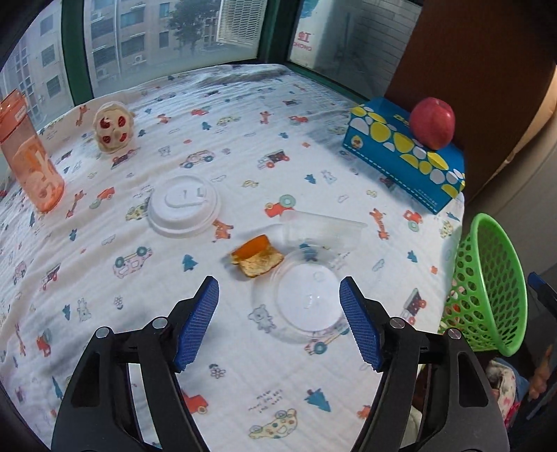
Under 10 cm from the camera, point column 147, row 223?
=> Nope.
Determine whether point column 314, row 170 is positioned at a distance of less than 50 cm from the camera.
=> Yep.
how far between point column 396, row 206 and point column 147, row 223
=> 35.4 cm.
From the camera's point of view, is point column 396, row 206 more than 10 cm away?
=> Yep.
